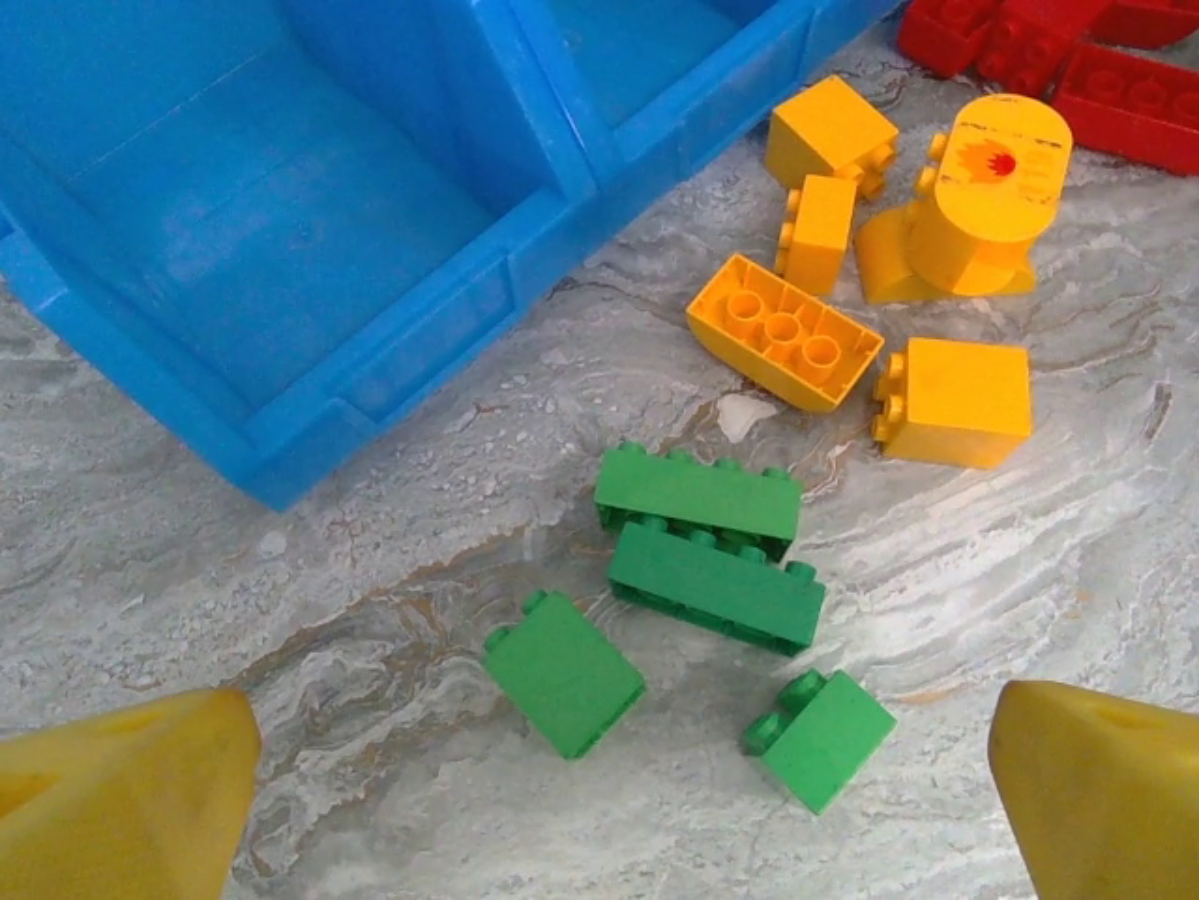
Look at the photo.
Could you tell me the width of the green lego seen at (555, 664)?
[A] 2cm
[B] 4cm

B

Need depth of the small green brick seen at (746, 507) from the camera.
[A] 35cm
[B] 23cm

B

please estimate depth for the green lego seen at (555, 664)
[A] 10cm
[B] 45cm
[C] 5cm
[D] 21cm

D

